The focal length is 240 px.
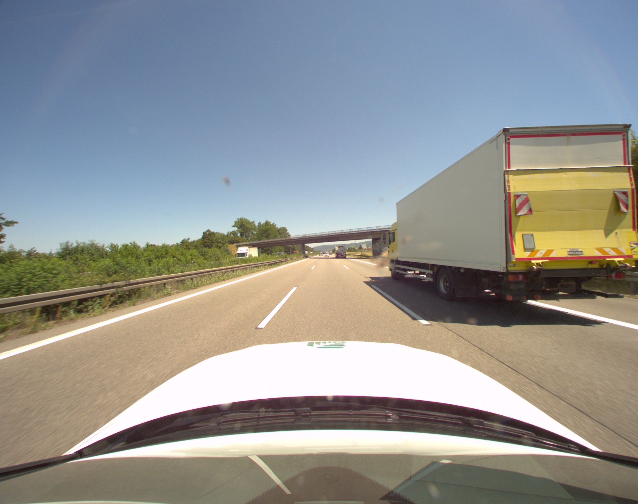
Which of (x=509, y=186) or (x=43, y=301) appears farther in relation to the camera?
(x=43, y=301)

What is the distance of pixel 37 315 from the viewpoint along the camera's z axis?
4997 mm

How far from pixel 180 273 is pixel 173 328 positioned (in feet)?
25.9

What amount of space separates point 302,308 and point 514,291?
490cm

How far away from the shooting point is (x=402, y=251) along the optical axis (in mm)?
11767

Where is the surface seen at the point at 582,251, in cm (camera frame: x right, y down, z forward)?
(411, 2, 379)

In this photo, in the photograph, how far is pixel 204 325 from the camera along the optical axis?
5113 millimetres

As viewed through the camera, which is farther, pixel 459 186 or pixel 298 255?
pixel 298 255

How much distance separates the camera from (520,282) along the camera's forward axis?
4.95m

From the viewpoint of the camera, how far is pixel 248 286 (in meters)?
11.0

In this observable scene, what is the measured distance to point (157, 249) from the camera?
44423 millimetres

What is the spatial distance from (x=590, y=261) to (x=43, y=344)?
9.56 m

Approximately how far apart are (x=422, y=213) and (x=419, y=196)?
684mm

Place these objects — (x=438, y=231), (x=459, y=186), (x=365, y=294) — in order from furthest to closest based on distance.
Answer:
(x=365, y=294) > (x=438, y=231) > (x=459, y=186)

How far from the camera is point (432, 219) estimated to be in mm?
8034

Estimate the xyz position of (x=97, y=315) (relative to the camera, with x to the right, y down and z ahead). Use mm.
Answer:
(-5801, 1632, 6115)

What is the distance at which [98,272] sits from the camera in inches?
319

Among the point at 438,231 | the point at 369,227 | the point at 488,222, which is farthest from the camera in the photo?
the point at 369,227

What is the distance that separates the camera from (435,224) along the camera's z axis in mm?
7847

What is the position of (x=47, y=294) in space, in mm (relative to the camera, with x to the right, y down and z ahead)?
(-6318, 990, 5461)

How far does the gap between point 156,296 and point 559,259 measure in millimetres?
11090

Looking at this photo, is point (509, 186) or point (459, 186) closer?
point (509, 186)

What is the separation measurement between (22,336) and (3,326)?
1011 millimetres
